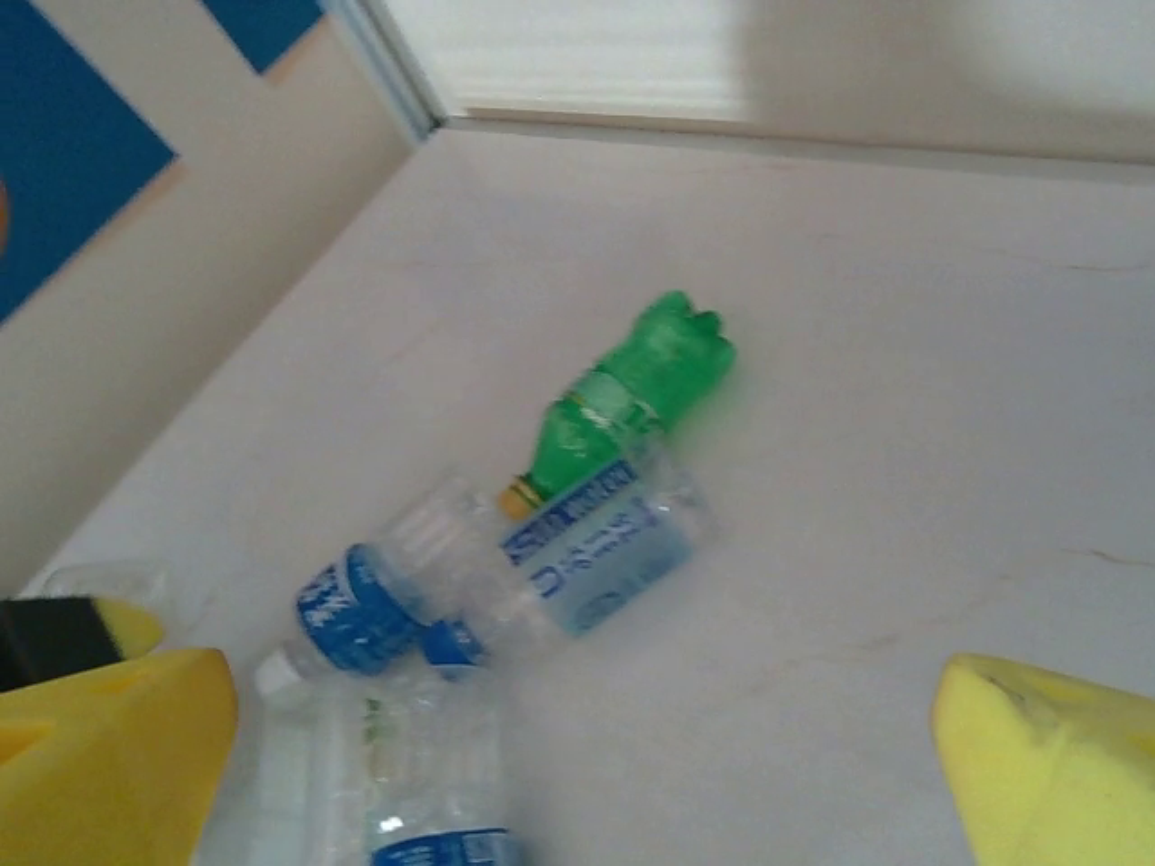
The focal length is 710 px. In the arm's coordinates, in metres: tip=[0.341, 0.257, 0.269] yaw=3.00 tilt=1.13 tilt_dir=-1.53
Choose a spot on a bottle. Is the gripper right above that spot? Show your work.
Bottle: pixel (639, 388)
Spot straight below the gripper: (795, 863)
Offset right in the picture ≈ -0.040 m
Offset up in the picture ≈ 0.218 m
Picture right, in the arm's axes = (cos(yaw), sin(yaw)) = (cos(3.00), sin(3.00)) = (-0.990, 0.141)
Picture up, in the arm's axes = (-sin(yaw), cos(yaw)) = (-0.141, -0.990)
Move = offset right · picture right + offset up · picture up = -0.040 · (-0.990, 0.141) + 0.218 · (-0.141, -0.990) = (0.009, -0.221) m
Goal = tip + move = (0.341, 0.257) + (0.009, -0.221) = (0.350, 0.036) m
Length of the move = √(0.009² + (-0.221)²) = 0.221 m
Lined up (within 0.02 m)? 0.221 ≥ 0.02, so no
